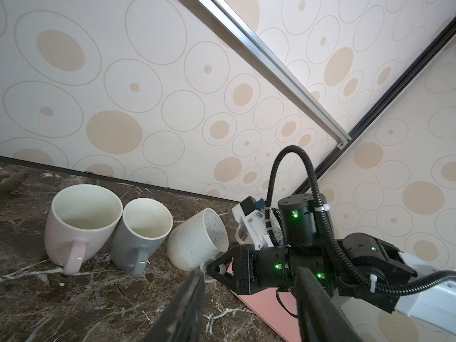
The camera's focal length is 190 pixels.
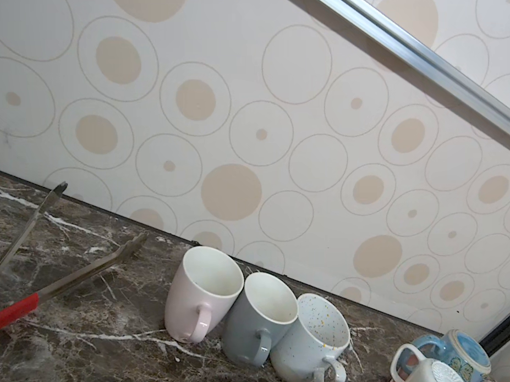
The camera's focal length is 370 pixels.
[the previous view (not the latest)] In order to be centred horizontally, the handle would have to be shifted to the right.
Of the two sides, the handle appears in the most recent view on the right.
